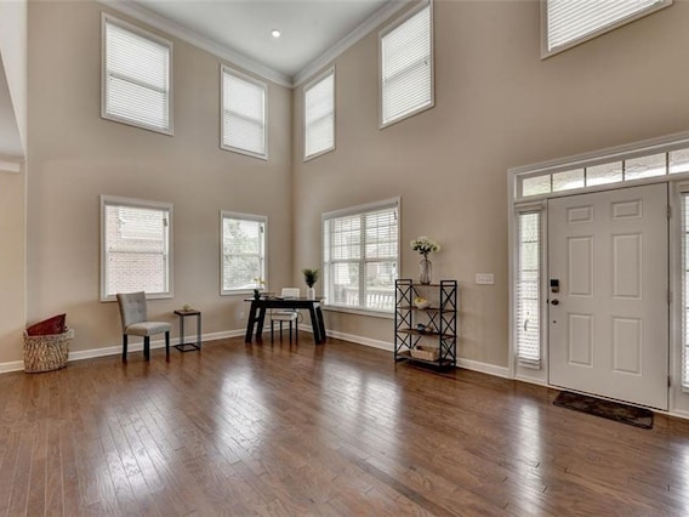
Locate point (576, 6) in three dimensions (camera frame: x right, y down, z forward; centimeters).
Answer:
(238, -259, 374)

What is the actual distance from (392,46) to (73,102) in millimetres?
4731

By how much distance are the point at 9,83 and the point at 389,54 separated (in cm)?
480

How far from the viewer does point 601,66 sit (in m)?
3.57

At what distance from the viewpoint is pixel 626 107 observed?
3.42 m

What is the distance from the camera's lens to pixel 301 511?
1881 mm

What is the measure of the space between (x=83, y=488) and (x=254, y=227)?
16.9 feet

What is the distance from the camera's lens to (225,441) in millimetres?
2613

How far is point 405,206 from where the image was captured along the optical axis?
17.3ft

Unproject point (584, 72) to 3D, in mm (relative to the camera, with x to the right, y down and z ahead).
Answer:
(2405, -1877, 3666)

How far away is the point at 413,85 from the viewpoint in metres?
5.26

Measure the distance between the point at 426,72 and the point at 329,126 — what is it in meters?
2.11

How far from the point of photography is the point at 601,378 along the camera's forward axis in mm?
3567

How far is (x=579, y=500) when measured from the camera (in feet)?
6.67

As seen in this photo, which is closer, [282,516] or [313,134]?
[282,516]

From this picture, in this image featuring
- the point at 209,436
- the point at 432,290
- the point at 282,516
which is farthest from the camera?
the point at 432,290

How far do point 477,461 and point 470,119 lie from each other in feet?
12.7

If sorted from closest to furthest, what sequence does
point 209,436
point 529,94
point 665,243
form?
point 209,436
point 665,243
point 529,94

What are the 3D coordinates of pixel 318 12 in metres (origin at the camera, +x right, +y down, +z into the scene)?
(-0.42, -3.82, 5.49)

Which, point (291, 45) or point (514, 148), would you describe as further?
point (291, 45)

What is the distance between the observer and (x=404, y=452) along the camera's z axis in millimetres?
2501

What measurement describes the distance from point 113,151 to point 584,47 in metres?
6.07

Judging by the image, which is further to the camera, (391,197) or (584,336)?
(391,197)
